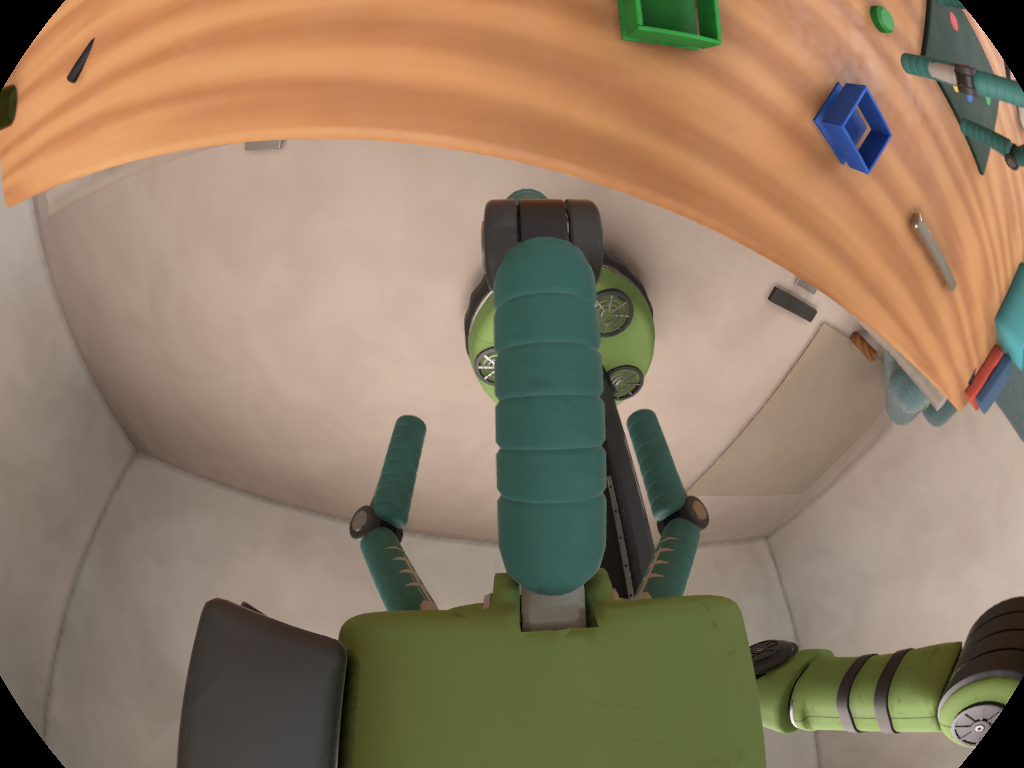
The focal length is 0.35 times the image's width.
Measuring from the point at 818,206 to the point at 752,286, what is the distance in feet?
3.52

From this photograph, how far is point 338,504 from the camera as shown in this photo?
1.99 metres

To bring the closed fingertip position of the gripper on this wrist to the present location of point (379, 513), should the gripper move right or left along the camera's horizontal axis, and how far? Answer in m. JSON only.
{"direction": "left", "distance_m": 0.051}

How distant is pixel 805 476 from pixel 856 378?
1006 mm

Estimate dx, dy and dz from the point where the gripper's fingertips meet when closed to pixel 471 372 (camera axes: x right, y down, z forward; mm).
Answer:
(-154, -36, 1161)

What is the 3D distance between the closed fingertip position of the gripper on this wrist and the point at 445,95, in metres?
0.17

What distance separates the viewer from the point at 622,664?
29 mm

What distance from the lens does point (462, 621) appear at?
35mm

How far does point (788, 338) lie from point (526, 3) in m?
1.58

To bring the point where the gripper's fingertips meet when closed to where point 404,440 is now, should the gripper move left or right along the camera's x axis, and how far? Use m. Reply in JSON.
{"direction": "left", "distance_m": 0.048}

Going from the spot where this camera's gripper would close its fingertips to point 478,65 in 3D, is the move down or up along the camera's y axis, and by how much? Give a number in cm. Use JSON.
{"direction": "up", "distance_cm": 17.5}

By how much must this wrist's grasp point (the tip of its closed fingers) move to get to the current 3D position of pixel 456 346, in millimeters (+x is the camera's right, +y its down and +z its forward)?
(-197, -124, 1083)

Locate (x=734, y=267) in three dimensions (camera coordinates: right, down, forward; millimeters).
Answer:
(753, -394, 995)

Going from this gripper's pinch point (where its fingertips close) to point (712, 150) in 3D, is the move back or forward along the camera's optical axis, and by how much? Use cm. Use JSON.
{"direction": "forward", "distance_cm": 4.0}

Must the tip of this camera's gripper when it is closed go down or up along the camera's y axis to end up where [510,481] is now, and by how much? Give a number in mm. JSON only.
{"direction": "down", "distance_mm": 17}

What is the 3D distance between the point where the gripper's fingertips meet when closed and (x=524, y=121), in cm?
15.2

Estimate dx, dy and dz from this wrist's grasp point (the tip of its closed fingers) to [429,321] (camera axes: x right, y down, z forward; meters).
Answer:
(-0.279, -0.201, 1.013)

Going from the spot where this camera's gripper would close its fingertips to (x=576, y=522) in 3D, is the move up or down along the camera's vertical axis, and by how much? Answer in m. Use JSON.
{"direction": "down", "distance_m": 0.021}

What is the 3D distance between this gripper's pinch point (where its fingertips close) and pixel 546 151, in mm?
143

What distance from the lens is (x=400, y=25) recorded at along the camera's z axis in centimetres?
12.1
